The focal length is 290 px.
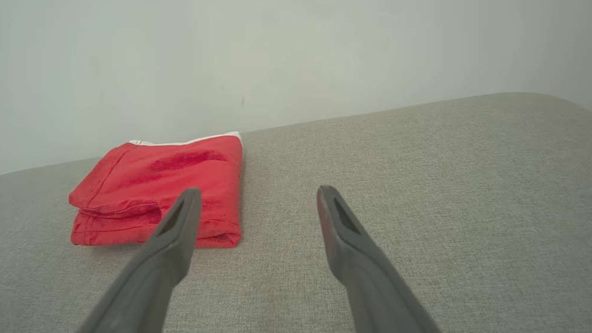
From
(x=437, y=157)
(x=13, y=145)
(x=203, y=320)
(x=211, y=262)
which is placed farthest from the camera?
(x=13, y=145)

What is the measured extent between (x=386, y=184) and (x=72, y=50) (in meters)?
0.625

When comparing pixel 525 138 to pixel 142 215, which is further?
pixel 525 138

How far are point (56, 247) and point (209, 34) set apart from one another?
421mm

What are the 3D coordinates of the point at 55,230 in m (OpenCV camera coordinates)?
(-0.264, 0.070, 0.287)

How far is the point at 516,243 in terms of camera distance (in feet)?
0.675

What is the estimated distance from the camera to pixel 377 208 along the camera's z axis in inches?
9.85

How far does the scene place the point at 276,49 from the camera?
0.539 metres

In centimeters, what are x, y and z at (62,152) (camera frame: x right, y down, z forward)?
(-55.2, -3.5, 63.4)

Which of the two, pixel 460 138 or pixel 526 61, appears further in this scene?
pixel 526 61

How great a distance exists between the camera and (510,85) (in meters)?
0.564

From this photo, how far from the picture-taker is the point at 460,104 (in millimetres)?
417

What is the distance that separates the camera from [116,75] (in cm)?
55.5

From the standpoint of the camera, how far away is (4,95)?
1.862 feet

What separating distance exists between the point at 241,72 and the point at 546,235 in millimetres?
502

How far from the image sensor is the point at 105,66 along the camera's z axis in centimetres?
54.7

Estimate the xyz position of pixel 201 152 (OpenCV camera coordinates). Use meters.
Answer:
(-0.098, -0.015, 0.294)

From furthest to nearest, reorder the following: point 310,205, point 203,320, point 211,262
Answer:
point 310,205, point 211,262, point 203,320

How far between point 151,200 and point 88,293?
93 mm

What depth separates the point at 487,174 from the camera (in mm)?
269

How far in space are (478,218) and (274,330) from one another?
0.570 ft

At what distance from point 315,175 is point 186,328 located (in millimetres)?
182
